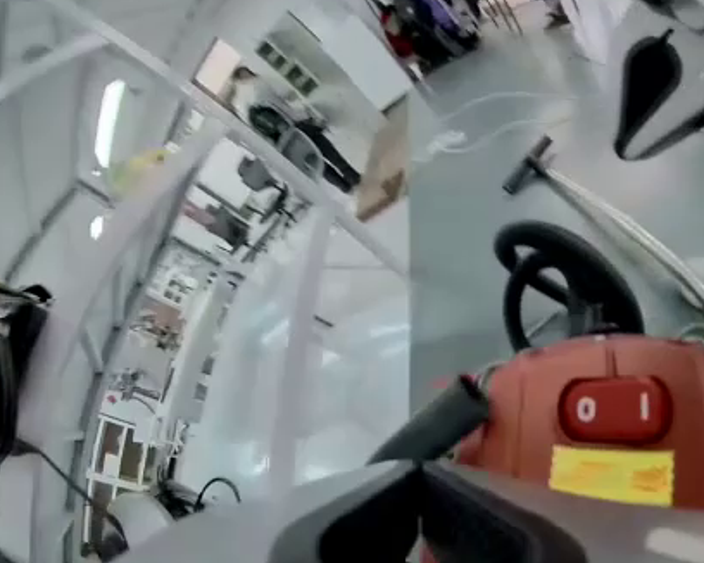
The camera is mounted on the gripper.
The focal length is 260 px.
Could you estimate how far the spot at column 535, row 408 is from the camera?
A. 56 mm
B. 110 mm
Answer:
B
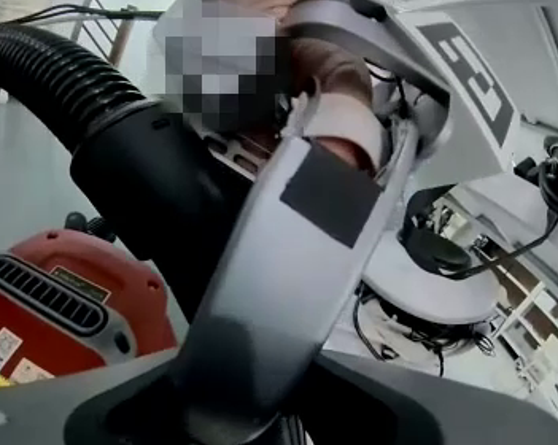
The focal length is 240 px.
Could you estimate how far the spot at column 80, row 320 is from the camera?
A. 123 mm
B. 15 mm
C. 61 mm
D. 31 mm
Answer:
A
